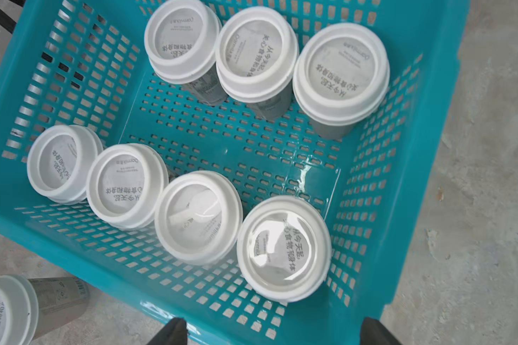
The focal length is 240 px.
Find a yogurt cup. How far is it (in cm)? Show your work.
Location: (340, 80)
Edge pixels: (310, 40), (371, 113)
Size in pixels = sqrt((371 - 310)**2 + (113 - 40)**2) = 95 px
True size ~ 7.1 cm
Distance from the camera = focal length * true size / size in pixels = 240 * 7.1 / 95 = 17.9 cm
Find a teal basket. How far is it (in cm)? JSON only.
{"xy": [75, 74], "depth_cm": 26.1}
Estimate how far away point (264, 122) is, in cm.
27.1
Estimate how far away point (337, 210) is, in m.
0.24
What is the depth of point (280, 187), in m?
0.26
